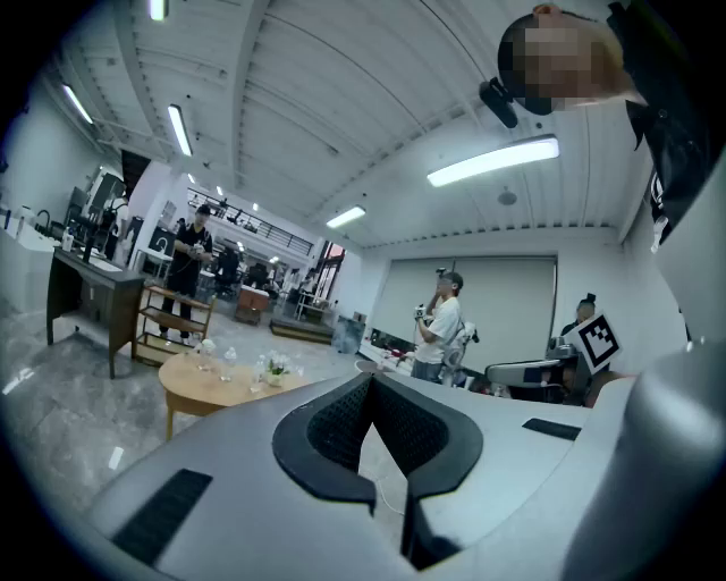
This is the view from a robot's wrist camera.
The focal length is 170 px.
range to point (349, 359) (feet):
11.5
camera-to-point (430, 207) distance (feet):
8.0
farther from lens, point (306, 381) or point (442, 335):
point (442, 335)
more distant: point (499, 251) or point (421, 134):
point (499, 251)
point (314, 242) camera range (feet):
19.0
